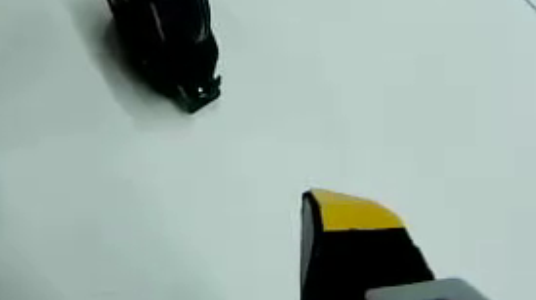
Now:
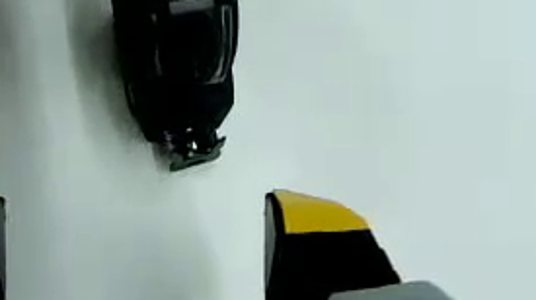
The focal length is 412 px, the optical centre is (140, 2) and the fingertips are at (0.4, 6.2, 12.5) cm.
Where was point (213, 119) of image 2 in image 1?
[210, 68]
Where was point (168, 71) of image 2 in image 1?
[169, 36]
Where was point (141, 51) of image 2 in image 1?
[144, 31]
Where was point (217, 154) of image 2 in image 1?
[218, 92]
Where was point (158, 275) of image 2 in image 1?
[191, 197]
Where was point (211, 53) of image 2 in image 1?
[195, 19]
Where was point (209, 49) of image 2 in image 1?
[193, 17]
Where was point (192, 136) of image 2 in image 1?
[196, 84]
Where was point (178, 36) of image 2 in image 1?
[172, 11]
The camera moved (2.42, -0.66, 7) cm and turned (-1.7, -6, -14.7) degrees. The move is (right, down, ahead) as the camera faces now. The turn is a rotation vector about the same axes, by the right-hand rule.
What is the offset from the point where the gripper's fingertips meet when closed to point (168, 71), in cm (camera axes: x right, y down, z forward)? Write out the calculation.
In image 1: (169, 36)
Lens distortion: small
With the camera's turn undone = (169, 36) rotated by (1.7, 6, 14.7) degrees = (204, 36)
Parallax in x = 204 - 168 = 36 px
Pixels from centre = 204 - 140 = 64 px
Depth = (focal length * move right - pixels from centre * move ahead) / parallax = (412 * 2.42 - 64 * 7) / 36 = (997.04 - 448) / 36 = 549.04 / 36 = 15.3 cm
Right of the camera = (x - centre x) * depth / focal length = (168 - 140) * 15.3 / 412 = 1.0 cm
Down from the camera = (y - centre y) * depth / focal length = (71 - 2) * 15.3 / 412 = 2.6 cm
From the fingertips = (right, down, depth) - fingertips = (1.0, 2.6, 15.3) - (0.4, 6.2, 12.5) = (0.6, -3.6, 2.8) cm
Would the fingertips close on that exact spot? no
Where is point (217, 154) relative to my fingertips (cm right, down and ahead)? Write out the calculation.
In image 1: (218, 92)
Lens distortion: too large to triangulate
Depth ≈ 17.4 cm
Right of the camera ≈ 3.4 cm
Down from the camera ≈ 6.8 cm
From the fingertips = (right, down, depth) - fingertips = (3.4, 6.8, 17.4) - (0.4, 6.2, 12.5) = (3.0, 0.6, 4.9) cm
Would the fingertips close on that exact spot? no
